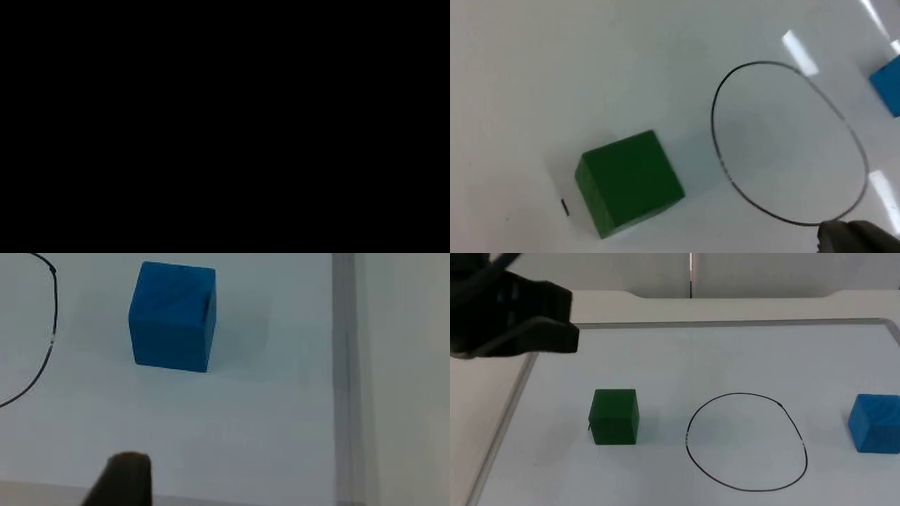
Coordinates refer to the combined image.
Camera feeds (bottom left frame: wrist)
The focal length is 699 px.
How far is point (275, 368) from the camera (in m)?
0.466
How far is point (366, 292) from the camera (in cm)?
51.2
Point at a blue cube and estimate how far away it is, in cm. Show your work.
Position in the image: (174, 315)
Opposite edges: (165, 367), (179, 264)
Apparent size = sqrt((179 - 165)**2 + (367 - 264)**2) = 104 px
Physical size ~ 6.9 cm
Distance from the camera = focal length * physical size / apparent size = 699 * 6.9 / 104 = 46.4 cm
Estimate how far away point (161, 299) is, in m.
0.439
